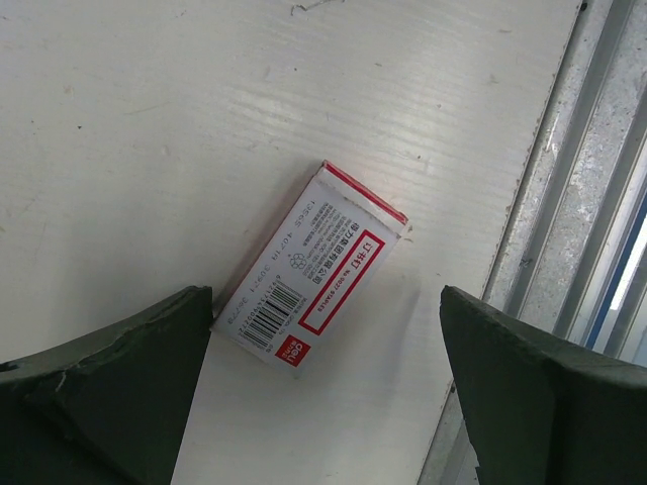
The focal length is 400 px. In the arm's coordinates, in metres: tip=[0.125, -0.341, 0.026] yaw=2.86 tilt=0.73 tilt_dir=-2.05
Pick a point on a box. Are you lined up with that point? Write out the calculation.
Box: pixel (340, 231)
Spot straight below the gripper: (324, 294)
Gap right in the image ≈ 0.005 m
Gap up in the image ≈ 0.024 m
Image right, in the arm's axes = (cos(yaw), sin(yaw)) = (cos(2.86), sin(2.86)) = (-0.961, 0.278)
Image up, in the arm's axes = (-sin(yaw), cos(yaw)) = (-0.278, -0.961)
Move = gap right × image right + gap up × image up = 0.005 × (-0.961, 0.278) + 0.024 × (-0.278, -0.961) = (-0.011, -0.022) m
Goal = tip + move = (0.125, -0.341) + (-0.011, -0.022) = (0.114, -0.363) m
Distance to move = √((-0.011)² + (-0.022)²) = 0.025 m
Lined up (within 0.02 m)? 0.025 ≥ 0.02, so no
